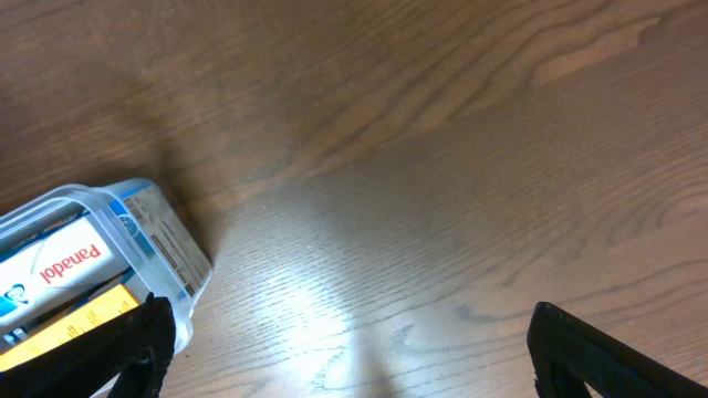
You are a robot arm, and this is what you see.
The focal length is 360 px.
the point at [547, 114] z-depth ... 32.4cm
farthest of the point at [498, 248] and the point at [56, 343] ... the point at [498, 248]
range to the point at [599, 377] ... 6.9cm
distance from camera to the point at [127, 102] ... 29.9cm
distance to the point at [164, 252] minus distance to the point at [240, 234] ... -6.3cm
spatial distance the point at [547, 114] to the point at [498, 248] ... 13.3cm
